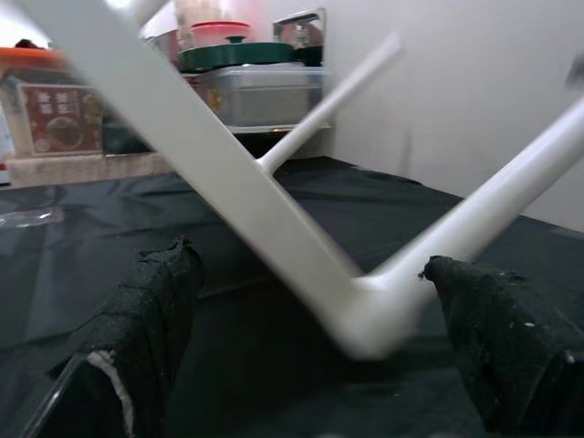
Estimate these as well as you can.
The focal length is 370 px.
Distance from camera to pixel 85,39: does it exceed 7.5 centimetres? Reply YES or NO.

YES.

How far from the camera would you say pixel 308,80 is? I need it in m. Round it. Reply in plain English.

The camera sees pixel 308,80 at a depth of 0.92 metres.

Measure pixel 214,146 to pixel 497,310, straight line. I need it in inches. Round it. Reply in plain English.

Between pixel 214,146 and pixel 497,310, the distance is 5 inches.

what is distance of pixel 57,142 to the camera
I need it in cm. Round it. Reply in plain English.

The estimated depth of pixel 57,142 from the camera is 105 centimetres.

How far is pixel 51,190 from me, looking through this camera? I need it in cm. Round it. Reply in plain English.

The distance from the camera to pixel 51,190 is 72 centimetres.

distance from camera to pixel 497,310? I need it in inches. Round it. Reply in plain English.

The distance from the camera to pixel 497,310 is 3 inches.

